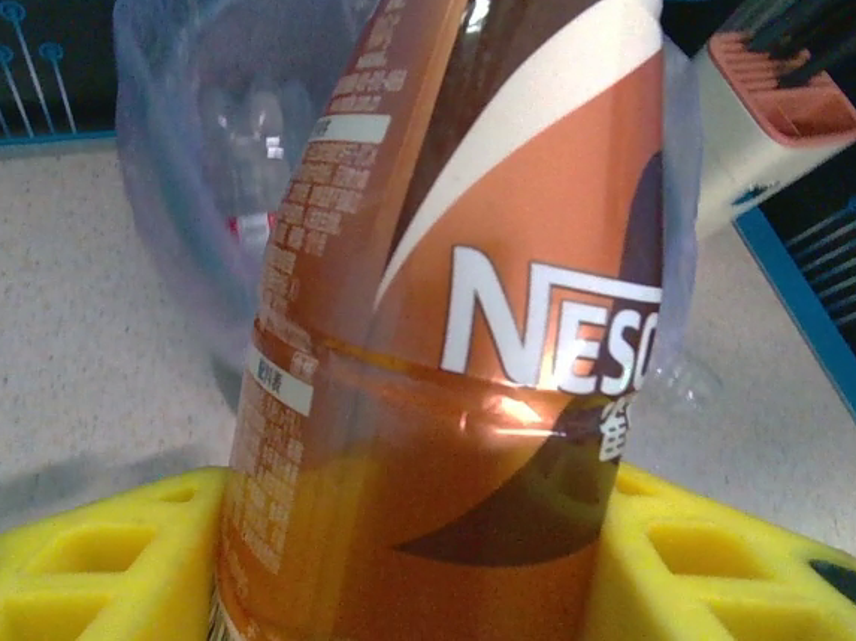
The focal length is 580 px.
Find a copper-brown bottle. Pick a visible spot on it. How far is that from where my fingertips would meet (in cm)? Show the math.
Where the fingertips would meet: pixel (393, 495), depth: about 9.3 cm
Copper-brown bottle: pixel (456, 323), depth: about 5.8 cm
Ahead = object depth - fingertip depth = 5.8 - 9.3 = -3.5 cm
Right of the fingertips: about 0.6 cm
Down from the fingertips: about -3.0 cm
Distance = sqrt(ahead^2 + right^2 + down^2) = sqrt((-3.5)^2 + 0.6^2 + (-3.0)^2) = 4.6 cm
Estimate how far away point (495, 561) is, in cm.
6.0
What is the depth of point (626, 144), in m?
0.063
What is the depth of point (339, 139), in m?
0.068
